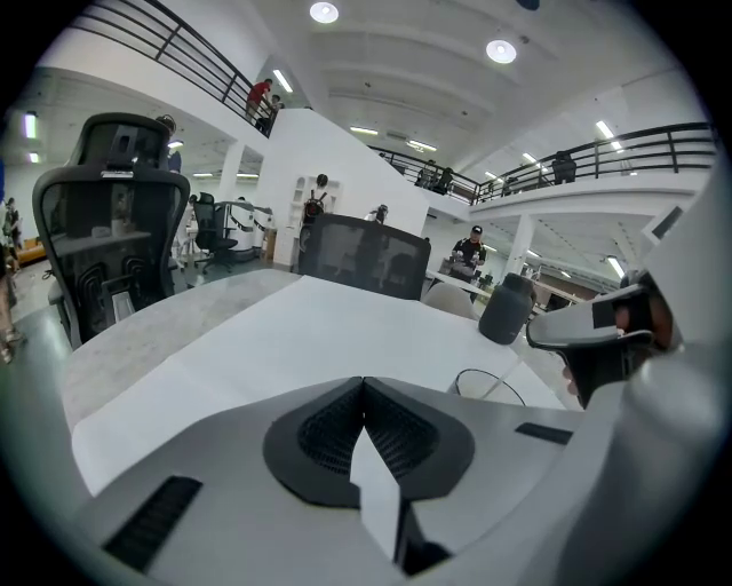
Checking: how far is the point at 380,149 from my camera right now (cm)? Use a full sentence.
The depth of the point at 380,149 is 368.4 cm.
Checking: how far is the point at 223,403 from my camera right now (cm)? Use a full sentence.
The depth of the point at 223,403 is 13.0 cm.
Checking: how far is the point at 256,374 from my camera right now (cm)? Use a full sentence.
The depth of the point at 256,374 is 17.9 cm.
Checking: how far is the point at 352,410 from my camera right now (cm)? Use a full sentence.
The depth of the point at 352,410 is 9.1 cm.
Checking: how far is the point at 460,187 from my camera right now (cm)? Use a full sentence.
The depth of the point at 460,187 is 384.2 cm.
